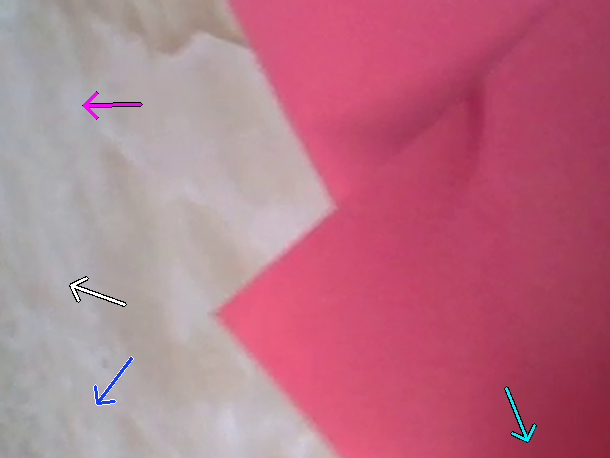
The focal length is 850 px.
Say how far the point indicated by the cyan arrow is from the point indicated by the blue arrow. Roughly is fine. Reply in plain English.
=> Straight-line distance, the point indicated by the cyan arrow to the point indicated by the blue arrow: 7 inches.
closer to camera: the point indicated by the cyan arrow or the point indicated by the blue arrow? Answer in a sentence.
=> When the point indicated by the cyan arrow and the point indicated by the blue arrow are compared by distance to the camera, the closer is the point indicated by the cyan arrow.
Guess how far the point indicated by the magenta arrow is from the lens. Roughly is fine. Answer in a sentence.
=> Looking through the camera, the point indicated by the magenta arrow is about 8 inches away.
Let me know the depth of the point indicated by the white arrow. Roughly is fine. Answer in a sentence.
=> Measured from the camera, the point indicated by the white arrow is 10 inches away.
